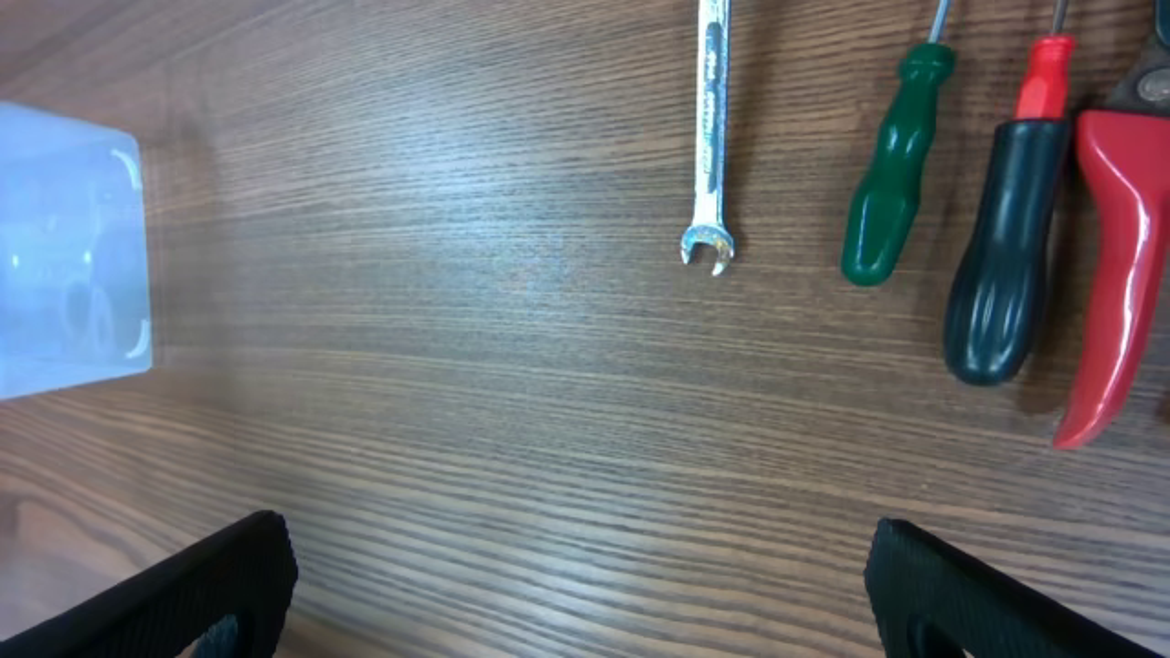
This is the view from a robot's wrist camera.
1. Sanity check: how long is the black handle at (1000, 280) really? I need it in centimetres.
8 centimeters.
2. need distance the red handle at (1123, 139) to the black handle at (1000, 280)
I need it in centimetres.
5 centimeters.
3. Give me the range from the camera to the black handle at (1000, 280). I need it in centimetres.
17 centimeters.
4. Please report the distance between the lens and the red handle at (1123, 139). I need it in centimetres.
16 centimeters.
